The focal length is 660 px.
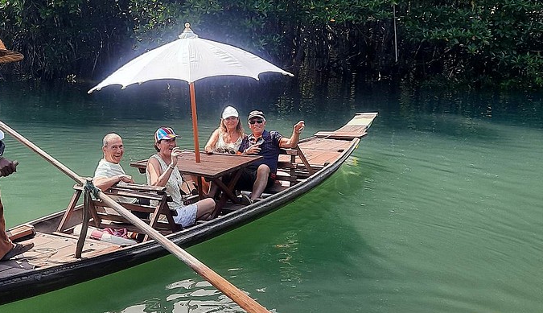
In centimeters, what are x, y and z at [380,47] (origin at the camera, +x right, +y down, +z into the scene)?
(294, -297, 1795)

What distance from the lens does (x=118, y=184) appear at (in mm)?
5672

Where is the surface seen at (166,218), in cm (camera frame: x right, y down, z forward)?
(-94, 55, 583)

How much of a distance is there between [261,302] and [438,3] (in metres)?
13.0

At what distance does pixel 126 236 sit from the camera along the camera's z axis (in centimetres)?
564

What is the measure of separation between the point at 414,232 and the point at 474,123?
20.3 ft

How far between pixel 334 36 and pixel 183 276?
45.4 ft

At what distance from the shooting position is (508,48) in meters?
16.3

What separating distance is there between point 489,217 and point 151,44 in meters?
8.76

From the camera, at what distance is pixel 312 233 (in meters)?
6.96

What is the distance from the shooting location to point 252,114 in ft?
23.9

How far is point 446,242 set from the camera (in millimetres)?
6715

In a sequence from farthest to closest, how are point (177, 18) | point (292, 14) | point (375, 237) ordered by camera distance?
point (292, 14) > point (177, 18) > point (375, 237)

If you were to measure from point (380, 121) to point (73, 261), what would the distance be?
348 inches

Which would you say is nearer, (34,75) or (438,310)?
(438,310)

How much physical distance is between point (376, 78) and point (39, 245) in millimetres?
14081

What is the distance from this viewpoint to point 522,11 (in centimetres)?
1617

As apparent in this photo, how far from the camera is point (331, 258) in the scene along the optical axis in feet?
20.7

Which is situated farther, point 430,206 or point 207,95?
point 207,95

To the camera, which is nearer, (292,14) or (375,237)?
(375,237)

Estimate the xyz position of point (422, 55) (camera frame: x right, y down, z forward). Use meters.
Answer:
(4.08, -2.76, 18.12)

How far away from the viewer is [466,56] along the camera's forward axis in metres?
17.6

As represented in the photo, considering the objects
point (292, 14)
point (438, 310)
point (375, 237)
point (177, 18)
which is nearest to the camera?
point (438, 310)
